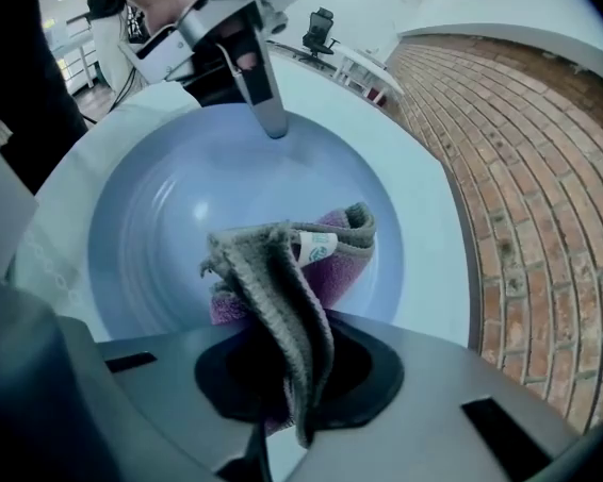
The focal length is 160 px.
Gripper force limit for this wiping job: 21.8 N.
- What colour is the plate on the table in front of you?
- The plate is light blue.
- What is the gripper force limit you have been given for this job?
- The gripper force limit is 21.8 N.
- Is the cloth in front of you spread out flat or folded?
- Folded and bunched up
- How far are the spot at pixel column 411, row 325 and the plate near column 179, row 195 from each other?
- About 10.8 inches.
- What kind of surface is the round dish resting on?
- A white tabletop
